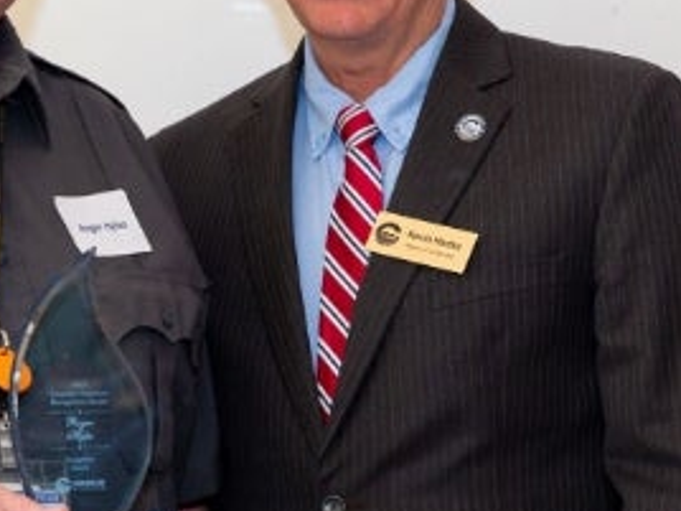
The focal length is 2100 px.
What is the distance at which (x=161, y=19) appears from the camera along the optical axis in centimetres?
328

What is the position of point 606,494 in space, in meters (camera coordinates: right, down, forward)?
(0.32, 0.29, 2.58)

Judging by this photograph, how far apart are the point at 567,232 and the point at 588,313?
0.10 meters

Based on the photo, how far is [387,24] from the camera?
2659 millimetres

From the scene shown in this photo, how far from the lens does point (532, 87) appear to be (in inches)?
103

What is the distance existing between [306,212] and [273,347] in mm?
213

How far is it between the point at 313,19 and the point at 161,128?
2.13 ft

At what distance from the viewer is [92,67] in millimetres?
3288

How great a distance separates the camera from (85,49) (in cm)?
329

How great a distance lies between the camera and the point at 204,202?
2.78 meters

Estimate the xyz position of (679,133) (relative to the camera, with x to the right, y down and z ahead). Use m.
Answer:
(0.41, -0.15, 2.56)

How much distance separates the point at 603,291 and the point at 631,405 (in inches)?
5.4

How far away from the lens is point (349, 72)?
2.72 meters

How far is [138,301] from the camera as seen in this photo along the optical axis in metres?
2.45

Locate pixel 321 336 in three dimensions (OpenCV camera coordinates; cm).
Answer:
(-2, 10, 260)

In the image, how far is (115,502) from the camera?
7.00 ft

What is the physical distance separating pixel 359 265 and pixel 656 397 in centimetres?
40
